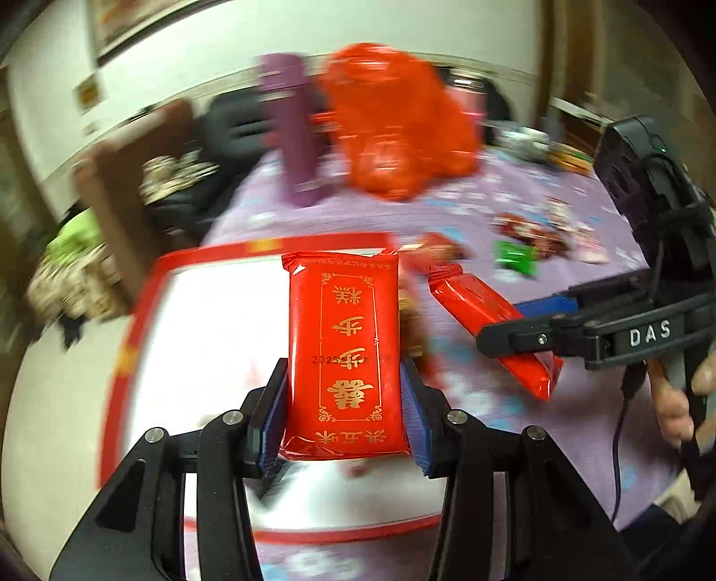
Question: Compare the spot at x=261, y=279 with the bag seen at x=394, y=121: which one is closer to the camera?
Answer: The spot at x=261, y=279

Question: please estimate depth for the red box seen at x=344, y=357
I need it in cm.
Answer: 11.9 cm

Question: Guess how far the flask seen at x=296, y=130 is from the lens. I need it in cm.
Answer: 29.9 cm

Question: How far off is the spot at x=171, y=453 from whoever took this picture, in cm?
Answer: 6.1 cm

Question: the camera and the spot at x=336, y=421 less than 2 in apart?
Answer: No

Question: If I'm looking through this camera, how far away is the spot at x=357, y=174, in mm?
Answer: 381 mm

